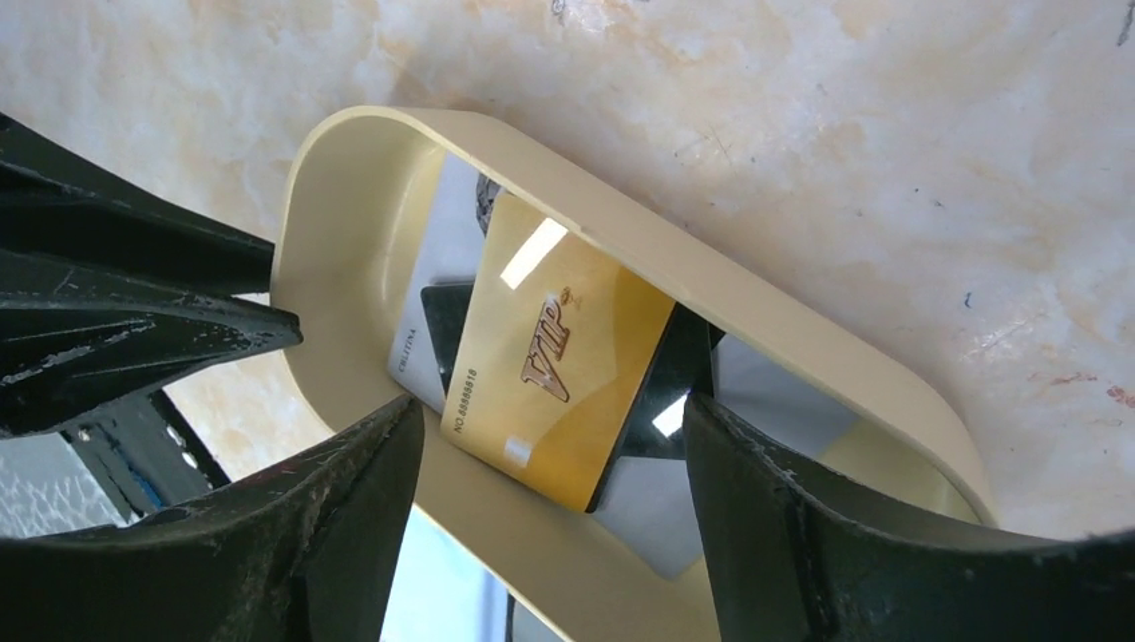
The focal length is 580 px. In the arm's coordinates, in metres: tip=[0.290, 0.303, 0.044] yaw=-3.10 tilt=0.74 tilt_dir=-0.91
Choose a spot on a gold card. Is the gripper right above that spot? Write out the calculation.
Gold card: at (565, 321)
Spot straight below the gripper: (578, 385)
Offset right in the picture ≈ -0.003 m
Offset up in the picture ≈ 0.018 m
Picture right, in the arm's axes = (cos(yaw), sin(yaw)) = (cos(-3.10), sin(-3.10)) = (-0.999, -0.042)
Picture up, in the arm's axes = (-sin(yaw), cos(yaw)) = (0.042, -0.999)
Move = offset right × picture right + offset up × picture up = -0.003 × (-0.999, -0.042) + 0.018 × (0.042, -0.999) = (0.004, -0.018) m
New position = tip + move = (0.290, 0.303) + (0.004, -0.018) = (0.294, 0.285) m
Length of the move = √(0.004² + (-0.018)²) = 0.018 m
Lined up (within 0.02 m)? 0.018 < 0.02, so yes
